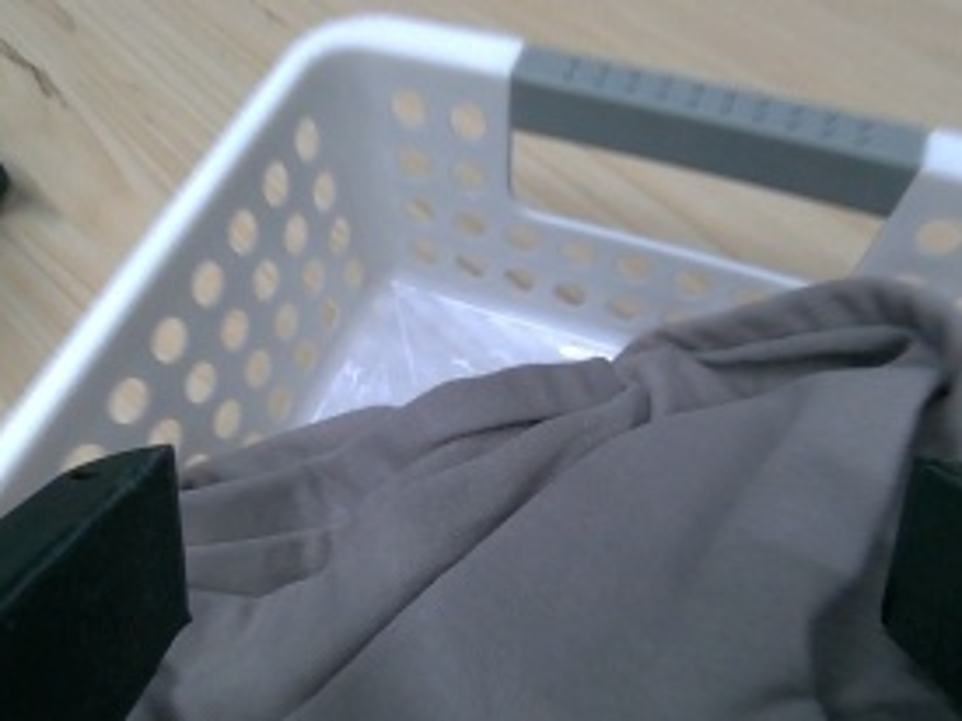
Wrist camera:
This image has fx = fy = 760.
the grey handle located at (711,106) estimated length = 77 mm
the cloth located at (557,579) depth (from camera) = 146 mm
point-to-point distance the cloth located at (557,579)–the grey handle located at (711,106) = 96 mm
